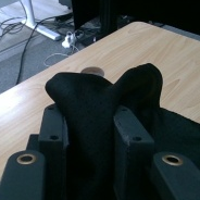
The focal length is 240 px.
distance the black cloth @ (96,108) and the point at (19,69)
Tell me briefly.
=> roughly 164 centimetres
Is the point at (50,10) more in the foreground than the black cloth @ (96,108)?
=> no
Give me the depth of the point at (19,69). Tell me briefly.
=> Close to 162 centimetres.
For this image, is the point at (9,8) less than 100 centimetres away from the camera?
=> no
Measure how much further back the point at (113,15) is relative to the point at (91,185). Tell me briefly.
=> Around 158 centimetres deeper.
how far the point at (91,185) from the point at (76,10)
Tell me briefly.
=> Somewhere around 163 centimetres.
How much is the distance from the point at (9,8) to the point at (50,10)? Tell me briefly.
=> Roughly 46 centimetres in a straight line.
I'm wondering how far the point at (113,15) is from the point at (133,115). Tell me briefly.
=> Roughly 168 centimetres in a straight line.
